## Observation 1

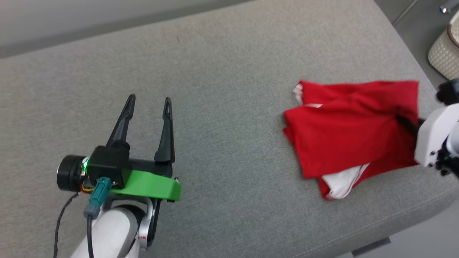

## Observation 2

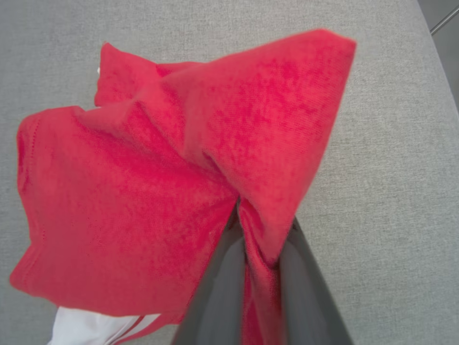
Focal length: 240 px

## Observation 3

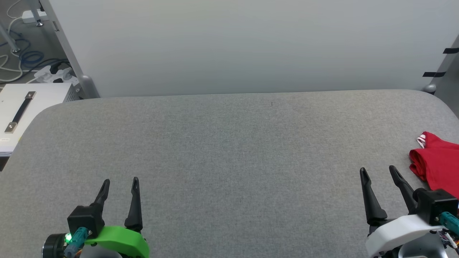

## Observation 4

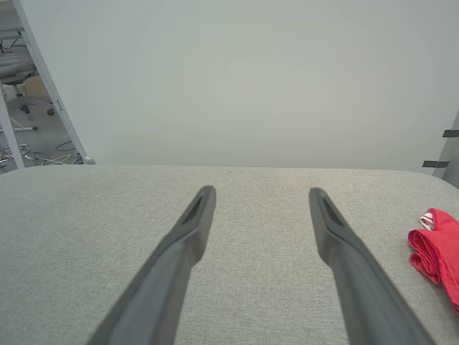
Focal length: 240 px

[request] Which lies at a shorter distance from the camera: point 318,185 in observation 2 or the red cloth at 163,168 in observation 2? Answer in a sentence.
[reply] The nearer to the camera, of point 318,185 in observation 2 and the red cloth at 163,168 in observation 2, is the red cloth at 163,168 in observation 2.
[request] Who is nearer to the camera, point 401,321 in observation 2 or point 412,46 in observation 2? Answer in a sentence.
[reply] For point 401,321 in observation 2 versus point 412,46 in observation 2, closer to the camera is point 401,321 in observation 2.
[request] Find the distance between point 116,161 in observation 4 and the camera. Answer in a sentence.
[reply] Looking through the camera, point 116,161 in observation 4 is about 0.93 meters away.
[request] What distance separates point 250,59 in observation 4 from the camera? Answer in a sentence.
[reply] Measured from the camera, point 250,59 in observation 4 is 0.59 meters away.
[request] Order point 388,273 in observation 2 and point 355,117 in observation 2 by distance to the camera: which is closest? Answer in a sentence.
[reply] Out of point 388,273 in observation 2 and point 355,117 in observation 2, closest to the camera is point 388,273 in observation 2.
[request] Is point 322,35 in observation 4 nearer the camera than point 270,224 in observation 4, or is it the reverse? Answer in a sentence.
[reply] Of the two, point 322,35 in observation 4 and point 270,224 in observation 4, the one nearest the camera is point 270,224 in observation 4.
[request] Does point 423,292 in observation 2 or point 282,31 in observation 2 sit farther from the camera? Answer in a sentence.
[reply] Between point 282,31 in observation 2 and point 423,292 in observation 2, the one that lies farther from the camera is point 282,31 in observation 2.
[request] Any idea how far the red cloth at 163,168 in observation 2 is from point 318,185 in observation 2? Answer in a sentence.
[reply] The actual distance between the red cloth at 163,168 in observation 2 and point 318,185 in observation 2 is close to 0.12 meters.
